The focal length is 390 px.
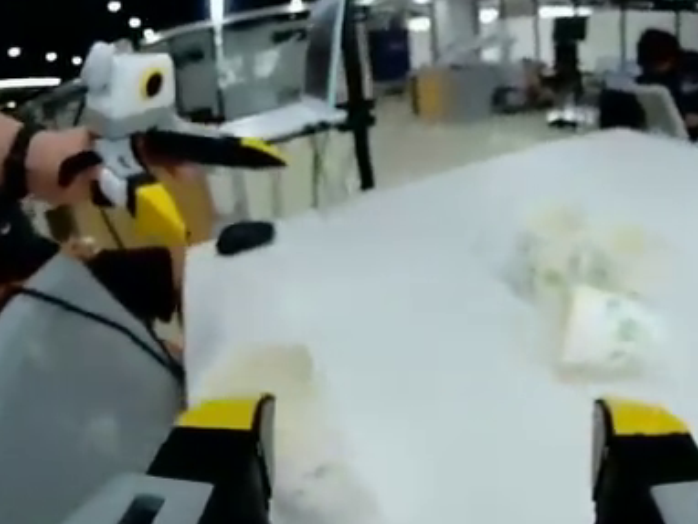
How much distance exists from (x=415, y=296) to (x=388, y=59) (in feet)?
19.00

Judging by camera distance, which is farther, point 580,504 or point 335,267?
point 335,267

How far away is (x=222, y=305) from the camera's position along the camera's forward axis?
45.8cm

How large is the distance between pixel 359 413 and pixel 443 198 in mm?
446

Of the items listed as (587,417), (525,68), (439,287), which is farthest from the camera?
(525,68)

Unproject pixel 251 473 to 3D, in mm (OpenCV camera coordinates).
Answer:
(-26, 51, 83)

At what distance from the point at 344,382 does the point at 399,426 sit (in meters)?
0.07

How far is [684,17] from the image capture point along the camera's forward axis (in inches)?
109.84

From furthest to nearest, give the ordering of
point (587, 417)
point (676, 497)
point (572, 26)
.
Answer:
point (572, 26), point (587, 417), point (676, 497)

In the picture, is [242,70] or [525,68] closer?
[525,68]

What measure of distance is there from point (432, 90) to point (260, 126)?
191.53 inches

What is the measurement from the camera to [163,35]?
4.82m

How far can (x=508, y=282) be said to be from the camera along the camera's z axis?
1.277 feet

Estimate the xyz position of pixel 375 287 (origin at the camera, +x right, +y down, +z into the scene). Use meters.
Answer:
(0.029, 0.029, 0.433)

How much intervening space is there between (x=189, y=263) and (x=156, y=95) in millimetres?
346

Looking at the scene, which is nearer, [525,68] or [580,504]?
[580,504]

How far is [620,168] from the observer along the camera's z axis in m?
0.63

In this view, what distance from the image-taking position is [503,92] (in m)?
4.71

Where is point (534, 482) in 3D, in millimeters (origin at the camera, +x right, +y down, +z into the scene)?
(107, 143, 195)

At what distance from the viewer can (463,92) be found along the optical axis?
4.78 meters

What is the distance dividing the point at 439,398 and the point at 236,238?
1.353 ft

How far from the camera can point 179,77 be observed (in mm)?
5152

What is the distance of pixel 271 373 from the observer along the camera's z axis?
0.672 ft
